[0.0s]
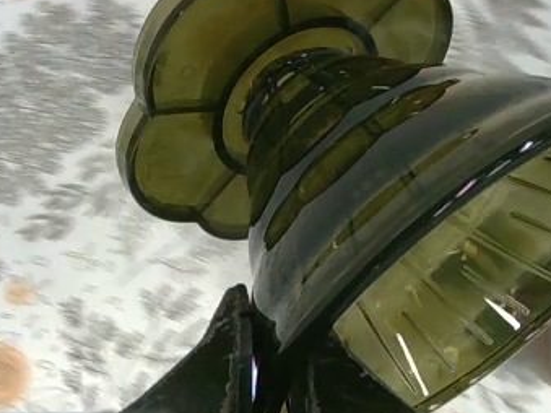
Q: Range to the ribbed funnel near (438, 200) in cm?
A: 8.8 cm
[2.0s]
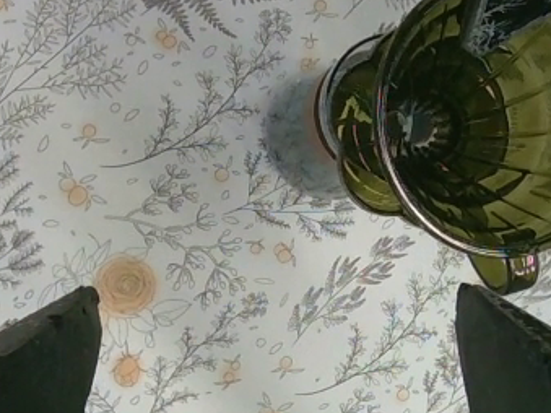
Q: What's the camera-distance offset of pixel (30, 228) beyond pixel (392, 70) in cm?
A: 17.6 cm
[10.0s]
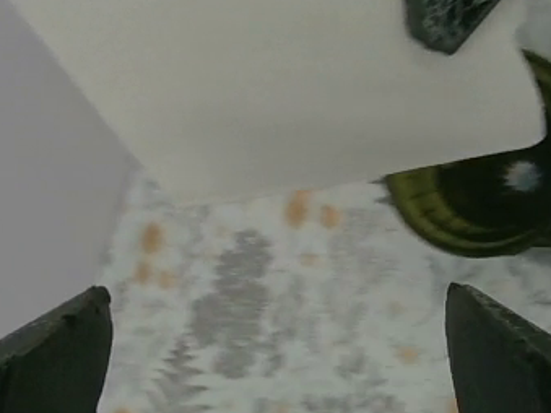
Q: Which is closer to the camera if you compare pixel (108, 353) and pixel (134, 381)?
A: pixel (108, 353)
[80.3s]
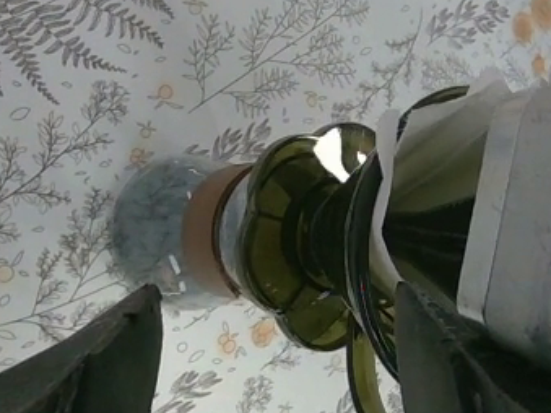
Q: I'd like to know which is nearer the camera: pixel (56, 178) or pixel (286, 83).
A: pixel (56, 178)
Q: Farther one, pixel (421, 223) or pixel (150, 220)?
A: pixel (150, 220)
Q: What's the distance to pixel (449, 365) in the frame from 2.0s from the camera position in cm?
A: 45.8 cm
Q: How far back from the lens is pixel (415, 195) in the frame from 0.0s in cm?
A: 9.1 cm
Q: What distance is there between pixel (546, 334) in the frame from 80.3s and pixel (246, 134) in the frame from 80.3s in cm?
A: 33.2 cm
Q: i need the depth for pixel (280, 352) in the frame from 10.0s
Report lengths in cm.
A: 61.3 cm
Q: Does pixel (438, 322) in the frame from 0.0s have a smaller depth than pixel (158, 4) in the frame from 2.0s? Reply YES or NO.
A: YES
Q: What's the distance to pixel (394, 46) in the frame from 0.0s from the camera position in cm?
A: 16.9 cm
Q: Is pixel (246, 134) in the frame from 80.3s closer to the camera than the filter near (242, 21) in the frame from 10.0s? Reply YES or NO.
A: NO
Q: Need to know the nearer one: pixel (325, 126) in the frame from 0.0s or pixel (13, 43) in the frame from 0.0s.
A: pixel (325, 126) in the frame from 0.0s
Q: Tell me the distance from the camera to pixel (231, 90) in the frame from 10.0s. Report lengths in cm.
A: 15.1 cm
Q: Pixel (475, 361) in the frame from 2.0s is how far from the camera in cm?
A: 13.2 cm
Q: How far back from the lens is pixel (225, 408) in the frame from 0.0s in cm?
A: 7.9 cm
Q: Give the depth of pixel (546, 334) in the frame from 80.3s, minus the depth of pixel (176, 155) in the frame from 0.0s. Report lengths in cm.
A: -7.7 cm
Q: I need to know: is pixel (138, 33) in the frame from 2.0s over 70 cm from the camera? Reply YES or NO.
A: NO
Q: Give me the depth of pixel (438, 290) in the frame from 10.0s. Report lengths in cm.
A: 52.9 cm
